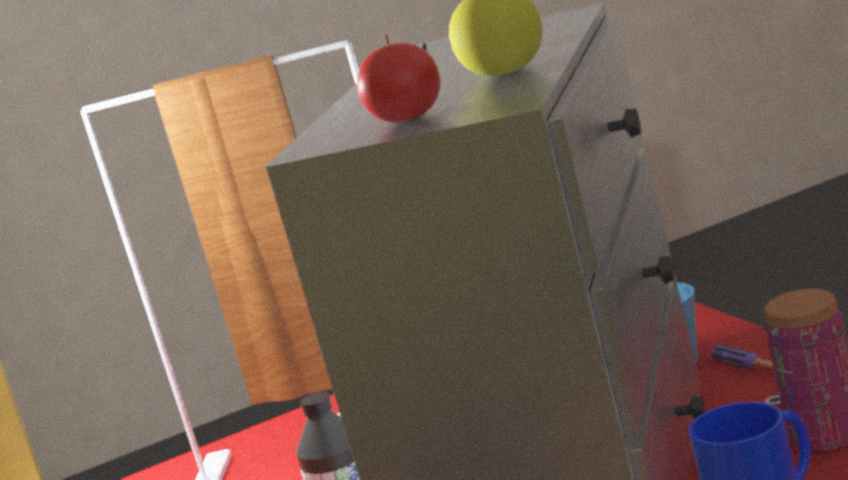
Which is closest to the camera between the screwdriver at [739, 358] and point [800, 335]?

point [800, 335]

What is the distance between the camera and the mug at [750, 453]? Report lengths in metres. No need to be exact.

1.3

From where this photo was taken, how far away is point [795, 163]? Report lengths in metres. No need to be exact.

5.2

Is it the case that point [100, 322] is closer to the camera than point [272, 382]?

No.

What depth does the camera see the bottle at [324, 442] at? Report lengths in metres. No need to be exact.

1.5

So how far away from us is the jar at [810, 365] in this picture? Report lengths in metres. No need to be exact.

1.5

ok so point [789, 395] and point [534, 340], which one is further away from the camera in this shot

point [789, 395]

